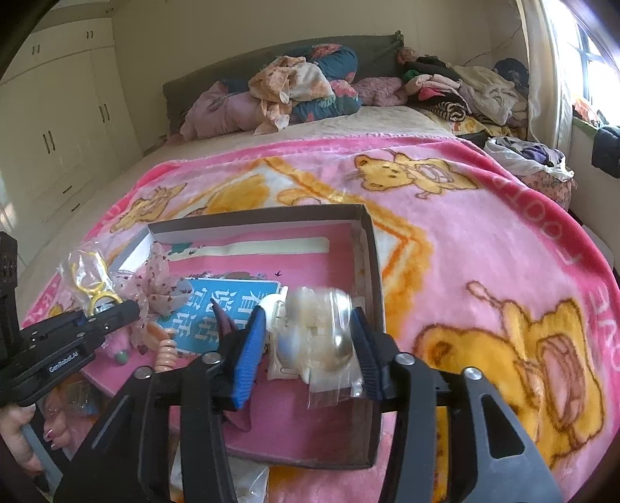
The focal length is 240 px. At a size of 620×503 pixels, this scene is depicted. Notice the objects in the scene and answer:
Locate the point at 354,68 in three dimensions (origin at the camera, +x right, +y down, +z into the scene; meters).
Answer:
(0.253, -1.001, 0.973)

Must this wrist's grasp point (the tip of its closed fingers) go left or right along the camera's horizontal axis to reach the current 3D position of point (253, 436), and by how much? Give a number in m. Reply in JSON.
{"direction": "left", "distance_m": 0.035}

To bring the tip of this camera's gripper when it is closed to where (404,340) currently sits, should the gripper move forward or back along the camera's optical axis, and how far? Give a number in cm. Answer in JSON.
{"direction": "forward", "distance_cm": 2.2}

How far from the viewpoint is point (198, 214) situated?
36.9 centimetres

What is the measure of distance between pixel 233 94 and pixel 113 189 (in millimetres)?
802

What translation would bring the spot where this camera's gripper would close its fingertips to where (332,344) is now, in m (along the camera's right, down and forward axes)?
(0.012, 0.010, -0.015)

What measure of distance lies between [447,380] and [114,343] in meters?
0.240

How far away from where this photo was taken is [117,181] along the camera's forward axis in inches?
39.26

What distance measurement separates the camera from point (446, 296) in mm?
171

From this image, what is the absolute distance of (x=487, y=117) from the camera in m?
0.950

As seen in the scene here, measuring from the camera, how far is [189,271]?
0.811 feet

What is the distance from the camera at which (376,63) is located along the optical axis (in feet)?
4.217

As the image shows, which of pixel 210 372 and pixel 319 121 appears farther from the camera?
pixel 319 121

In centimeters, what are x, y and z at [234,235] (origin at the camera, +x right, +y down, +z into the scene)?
(-8.7, -2.3, 27.4)

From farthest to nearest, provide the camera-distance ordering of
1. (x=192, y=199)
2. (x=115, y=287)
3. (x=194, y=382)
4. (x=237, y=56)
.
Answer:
(x=237, y=56), (x=192, y=199), (x=115, y=287), (x=194, y=382)

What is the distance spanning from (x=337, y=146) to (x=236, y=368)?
0.564m

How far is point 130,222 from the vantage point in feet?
1.365

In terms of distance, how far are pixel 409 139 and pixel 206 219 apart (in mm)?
515

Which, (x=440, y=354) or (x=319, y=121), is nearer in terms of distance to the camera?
(x=440, y=354)

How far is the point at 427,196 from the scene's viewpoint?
29.8 cm

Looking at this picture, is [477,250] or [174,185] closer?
[477,250]

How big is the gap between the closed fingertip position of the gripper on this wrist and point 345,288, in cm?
7.9

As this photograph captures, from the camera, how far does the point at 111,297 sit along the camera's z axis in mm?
146

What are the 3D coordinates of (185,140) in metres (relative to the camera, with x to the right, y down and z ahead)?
(-0.831, -0.774, 1.327)

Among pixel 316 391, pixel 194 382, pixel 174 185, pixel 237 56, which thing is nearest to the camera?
pixel 194 382

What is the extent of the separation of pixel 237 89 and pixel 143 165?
0.892 metres

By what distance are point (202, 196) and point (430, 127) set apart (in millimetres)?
778
